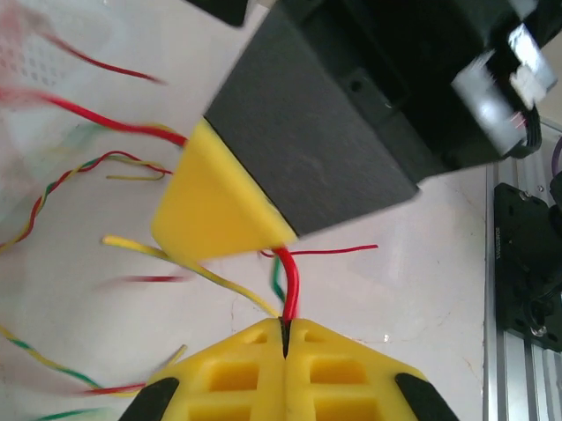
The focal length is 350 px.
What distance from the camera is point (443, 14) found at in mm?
73

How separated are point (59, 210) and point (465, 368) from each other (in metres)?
0.376

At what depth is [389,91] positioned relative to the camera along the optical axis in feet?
0.287

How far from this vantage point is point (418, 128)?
89mm

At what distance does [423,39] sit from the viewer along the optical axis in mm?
79

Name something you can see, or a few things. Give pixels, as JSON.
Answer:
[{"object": "red strand", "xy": [289, 281]}]

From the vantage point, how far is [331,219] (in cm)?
8.1

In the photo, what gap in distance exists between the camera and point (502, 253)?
37.7 cm

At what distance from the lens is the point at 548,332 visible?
33.4 centimetres

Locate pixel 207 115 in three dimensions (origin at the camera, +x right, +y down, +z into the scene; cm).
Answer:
(-1.7, -2.1, 7.8)

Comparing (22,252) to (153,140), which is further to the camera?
(153,140)

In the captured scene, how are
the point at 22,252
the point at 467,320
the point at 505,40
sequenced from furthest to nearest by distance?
the point at 467,320, the point at 22,252, the point at 505,40

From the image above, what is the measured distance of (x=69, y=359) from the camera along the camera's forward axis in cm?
23.7

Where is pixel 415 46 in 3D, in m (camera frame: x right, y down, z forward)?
(0.032, -0.039, 0.082)

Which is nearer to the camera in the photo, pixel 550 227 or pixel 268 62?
pixel 268 62

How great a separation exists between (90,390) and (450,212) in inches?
15.15

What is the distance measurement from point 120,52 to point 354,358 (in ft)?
1.476

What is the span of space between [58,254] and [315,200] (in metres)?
0.267
